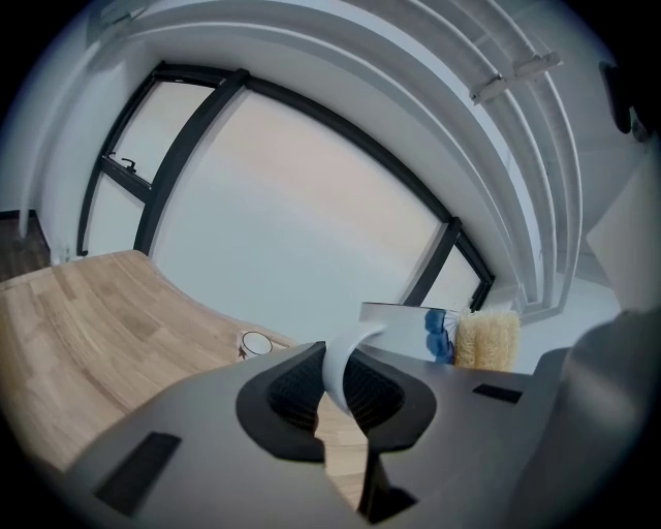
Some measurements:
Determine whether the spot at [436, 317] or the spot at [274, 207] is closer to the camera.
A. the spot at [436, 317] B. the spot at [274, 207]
A. the spot at [436, 317]
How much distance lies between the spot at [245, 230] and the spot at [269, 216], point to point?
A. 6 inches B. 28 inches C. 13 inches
A. 6 inches
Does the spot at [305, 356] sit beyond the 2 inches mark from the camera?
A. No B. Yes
B. Yes
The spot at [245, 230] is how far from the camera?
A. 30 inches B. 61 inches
A. 30 inches
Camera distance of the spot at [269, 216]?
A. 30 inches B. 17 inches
A. 30 inches
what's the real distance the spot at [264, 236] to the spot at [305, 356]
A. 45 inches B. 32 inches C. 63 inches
B. 32 inches
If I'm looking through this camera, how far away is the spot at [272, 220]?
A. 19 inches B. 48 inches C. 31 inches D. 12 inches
C. 31 inches
